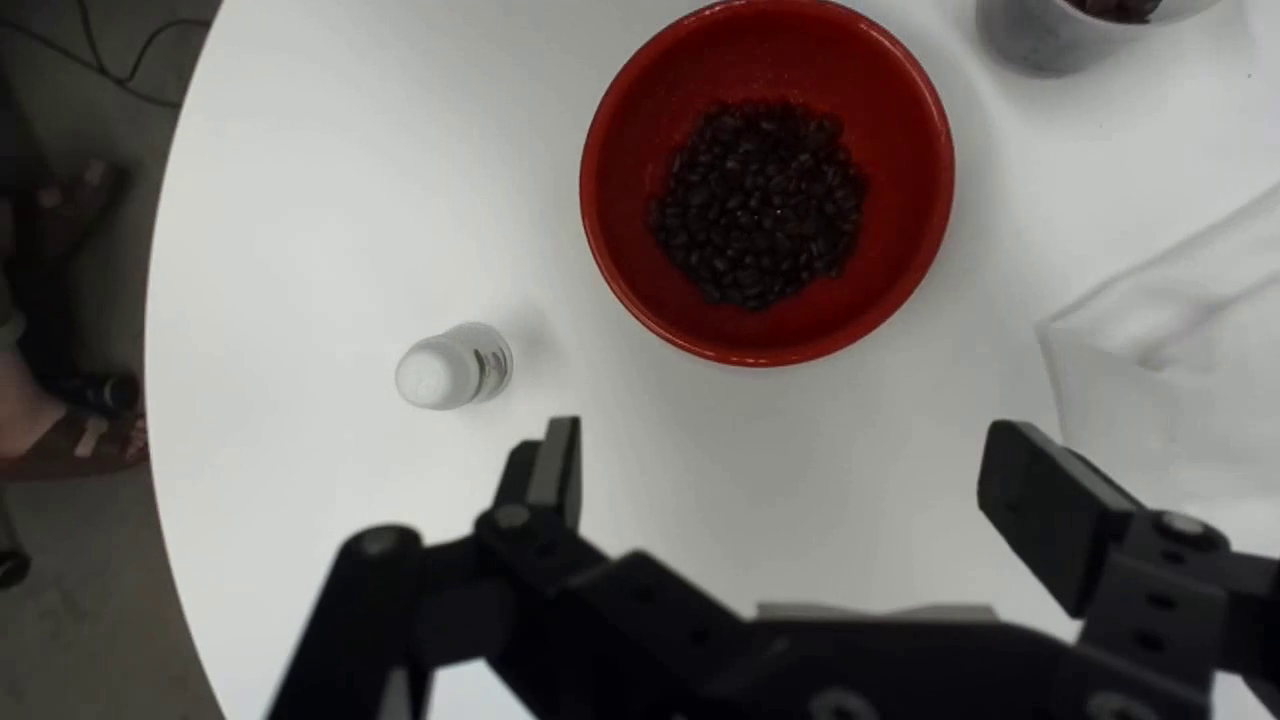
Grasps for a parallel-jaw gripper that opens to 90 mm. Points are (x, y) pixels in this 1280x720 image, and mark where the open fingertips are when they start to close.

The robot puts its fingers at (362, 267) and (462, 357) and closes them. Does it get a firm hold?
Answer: No

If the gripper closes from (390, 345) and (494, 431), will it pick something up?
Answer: Yes

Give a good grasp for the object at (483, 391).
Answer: [[433, 290], [475, 451]]

